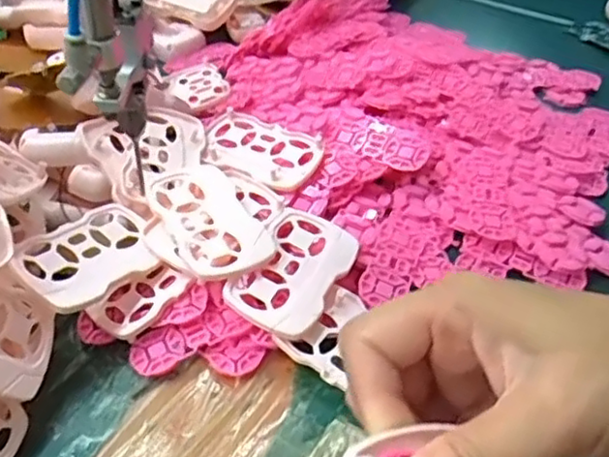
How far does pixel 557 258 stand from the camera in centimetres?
42.8

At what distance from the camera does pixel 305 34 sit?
57.8 cm

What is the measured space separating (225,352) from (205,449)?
0.06 m

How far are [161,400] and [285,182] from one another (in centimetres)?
16.3

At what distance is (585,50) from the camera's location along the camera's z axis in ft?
2.20

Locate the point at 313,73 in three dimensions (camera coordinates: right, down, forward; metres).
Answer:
(0.007, -0.129, 0.545)

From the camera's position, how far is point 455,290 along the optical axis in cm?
21.8

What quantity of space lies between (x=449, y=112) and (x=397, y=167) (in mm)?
100

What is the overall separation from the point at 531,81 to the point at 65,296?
0.45 m

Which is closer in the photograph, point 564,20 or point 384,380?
point 384,380

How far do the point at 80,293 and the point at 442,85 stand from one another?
343 millimetres

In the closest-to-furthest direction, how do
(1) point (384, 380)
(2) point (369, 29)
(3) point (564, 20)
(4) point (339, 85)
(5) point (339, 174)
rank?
(1) point (384, 380) < (5) point (339, 174) < (4) point (339, 85) < (2) point (369, 29) < (3) point (564, 20)

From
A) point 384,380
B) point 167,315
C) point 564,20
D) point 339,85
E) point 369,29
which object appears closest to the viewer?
point 384,380

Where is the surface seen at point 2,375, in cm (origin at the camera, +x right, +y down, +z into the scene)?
(-14.4, 7.0, 30.5)

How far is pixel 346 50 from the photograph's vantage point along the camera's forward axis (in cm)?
57.5

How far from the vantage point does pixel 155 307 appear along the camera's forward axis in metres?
0.37

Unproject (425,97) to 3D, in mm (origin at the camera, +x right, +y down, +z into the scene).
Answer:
(95, -104, 524)

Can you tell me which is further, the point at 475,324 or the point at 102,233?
the point at 102,233

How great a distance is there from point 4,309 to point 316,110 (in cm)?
27.0

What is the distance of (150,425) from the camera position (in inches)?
13.32

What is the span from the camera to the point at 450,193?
467 millimetres

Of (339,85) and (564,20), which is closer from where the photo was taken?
(339,85)

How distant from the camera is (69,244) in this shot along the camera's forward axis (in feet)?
1.20
